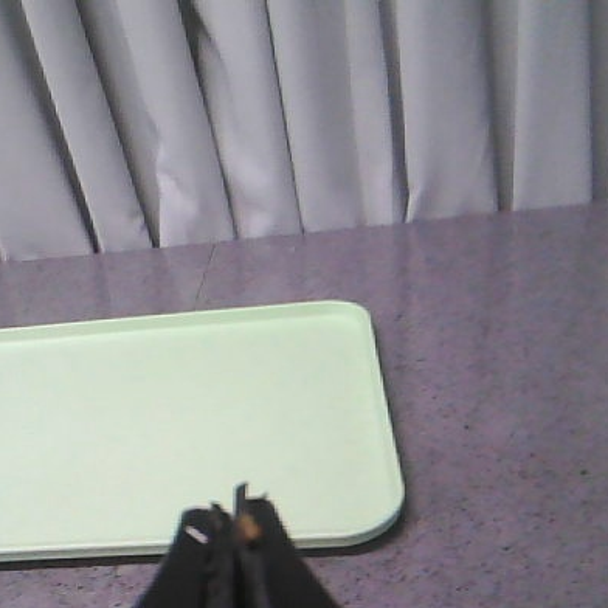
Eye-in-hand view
**Tell me how far the end effector's fingertips are from the green tray at (62, 441). Report lengths in cm. No need to be exact.**
38

